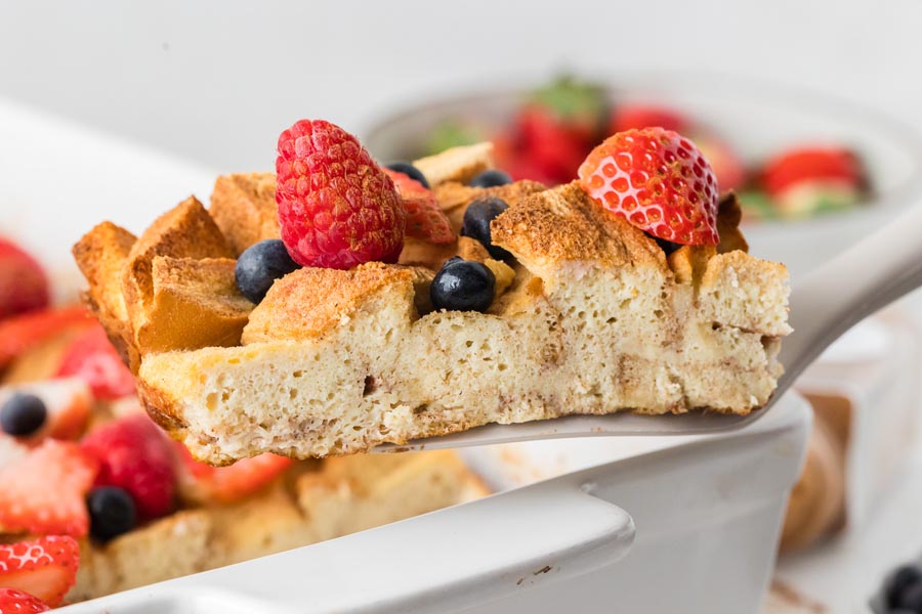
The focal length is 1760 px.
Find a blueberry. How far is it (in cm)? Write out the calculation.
Pixel: (262, 268)
Edge pixels: (240, 291), (284, 244)
Size in pixels = √((284 − 240)² + (291 − 244)²) = 64 px
Real size ≈ 1.2 cm
Depth = focal length × real size ÷ size in pixels = 1760 × 1.2 ÷ 64 = 33.0 cm
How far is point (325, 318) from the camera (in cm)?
31.0
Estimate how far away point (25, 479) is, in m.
0.39
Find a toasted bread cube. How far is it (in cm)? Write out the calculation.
Pixel: (171, 244)
Edge pixels: (128, 315), (204, 209)
Size in pixels = √((204 − 128)² + (315 − 209)²) = 130 px
Real size ≈ 2.6 cm
Depth = focal length × real size ÷ size in pixels = 1760 × 2.6 ÷ 130 = 35.2 cm
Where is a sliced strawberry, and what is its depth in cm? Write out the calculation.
Pixel: (655, 184)
Edge pixels: (593, 149), (716, 219)
Size in pixels = √((716 − 593)² + (219 − 149)²) = 142 px
Real size ≈ 2.7 cm
Depth = focal length × real size ÷ size in pixels = 1760 × 2.7 ÷ 142 = 33.5 cm
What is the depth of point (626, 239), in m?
0.33
